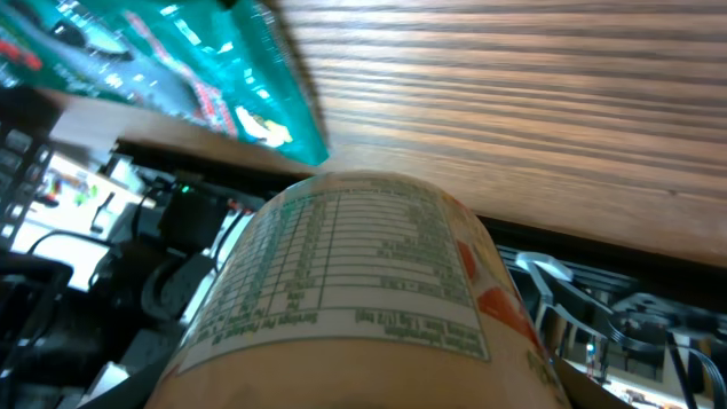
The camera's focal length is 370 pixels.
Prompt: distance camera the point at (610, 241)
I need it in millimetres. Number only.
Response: 245

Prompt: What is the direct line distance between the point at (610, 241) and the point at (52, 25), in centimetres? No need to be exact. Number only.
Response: 35

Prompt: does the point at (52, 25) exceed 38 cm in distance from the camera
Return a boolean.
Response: False

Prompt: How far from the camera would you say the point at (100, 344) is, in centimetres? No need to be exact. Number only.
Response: 30

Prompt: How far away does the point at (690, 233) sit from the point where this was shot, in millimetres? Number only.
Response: 202

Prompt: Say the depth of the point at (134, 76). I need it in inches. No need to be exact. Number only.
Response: 8

